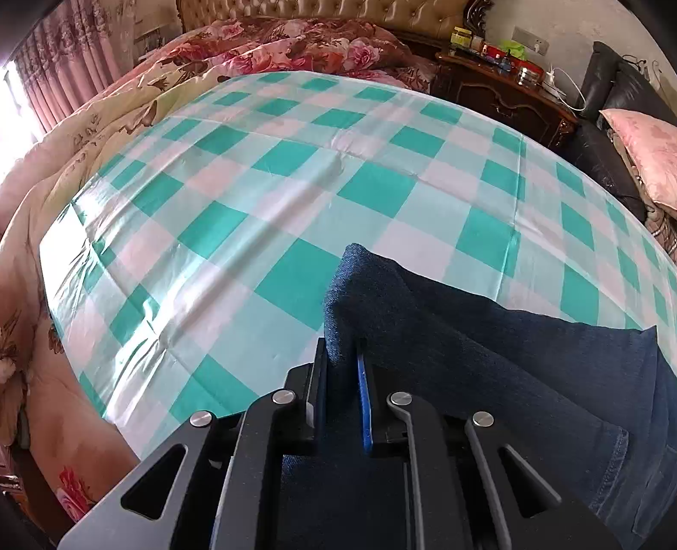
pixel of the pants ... (489, 354)
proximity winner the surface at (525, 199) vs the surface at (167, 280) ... The surface at (167, 280)
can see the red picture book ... No
